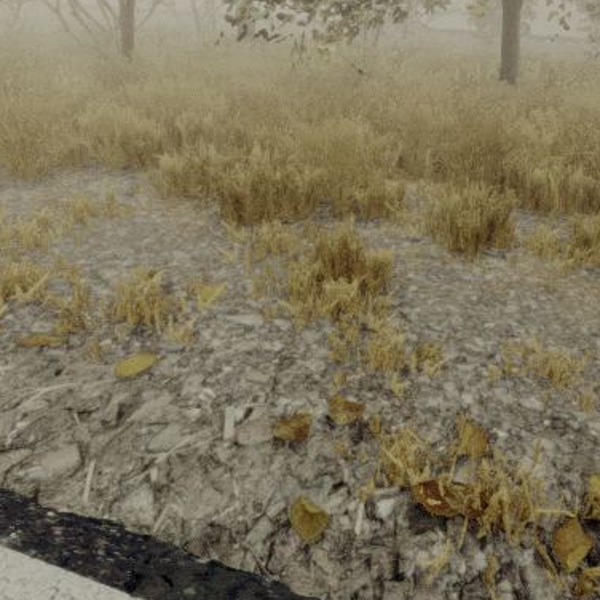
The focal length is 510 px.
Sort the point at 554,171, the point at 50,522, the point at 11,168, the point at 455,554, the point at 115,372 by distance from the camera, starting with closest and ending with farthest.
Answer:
1. the point at 455,554
2. the point at 50,522
3. the point at 115,372
4. the point at 554,171
5. the point at 11,168

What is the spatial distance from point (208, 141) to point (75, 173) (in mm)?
1233

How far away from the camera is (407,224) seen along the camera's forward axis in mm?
3210

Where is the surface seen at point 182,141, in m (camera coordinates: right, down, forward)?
(-1.05, -1.50, 4.85)

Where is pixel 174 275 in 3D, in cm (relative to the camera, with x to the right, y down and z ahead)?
(-59, -14, 264)

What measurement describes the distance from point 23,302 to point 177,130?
2885 mm

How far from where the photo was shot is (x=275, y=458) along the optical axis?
1602mm

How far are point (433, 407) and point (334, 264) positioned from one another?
2.91ft

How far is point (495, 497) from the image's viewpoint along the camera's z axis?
4.11ft

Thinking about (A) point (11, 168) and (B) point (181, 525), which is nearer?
(B) point (181, 525)

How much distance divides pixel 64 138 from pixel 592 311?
3883mm

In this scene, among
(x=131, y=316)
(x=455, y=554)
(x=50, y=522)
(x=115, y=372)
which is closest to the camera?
(x=455, y=554)

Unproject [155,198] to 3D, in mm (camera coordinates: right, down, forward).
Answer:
(-947, -709, 3610)

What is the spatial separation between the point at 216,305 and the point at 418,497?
131 cm

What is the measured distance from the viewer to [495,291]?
2.44 meters

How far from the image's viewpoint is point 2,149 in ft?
12.3

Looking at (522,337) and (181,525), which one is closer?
(181,525)

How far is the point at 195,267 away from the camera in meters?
2.71

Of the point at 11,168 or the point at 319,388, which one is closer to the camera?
the point at 319,388

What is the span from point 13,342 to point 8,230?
38.2 inches

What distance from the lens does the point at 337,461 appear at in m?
1.58

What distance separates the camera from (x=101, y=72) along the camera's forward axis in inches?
264

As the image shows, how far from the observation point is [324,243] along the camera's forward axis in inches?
91.1
